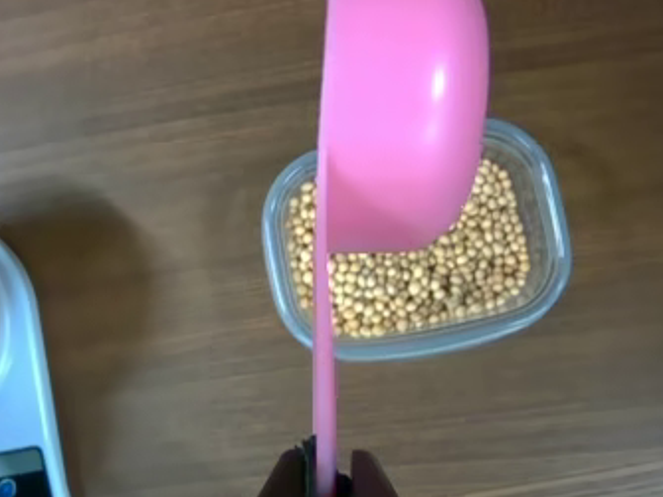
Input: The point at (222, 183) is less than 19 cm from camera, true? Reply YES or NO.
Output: NO
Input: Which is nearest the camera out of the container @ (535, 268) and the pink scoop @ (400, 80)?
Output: the pink scoop
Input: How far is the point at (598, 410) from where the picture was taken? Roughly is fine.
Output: 40 cm
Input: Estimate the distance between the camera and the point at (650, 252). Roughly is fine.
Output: 41 cm
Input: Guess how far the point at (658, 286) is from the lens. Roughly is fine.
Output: 41 cm
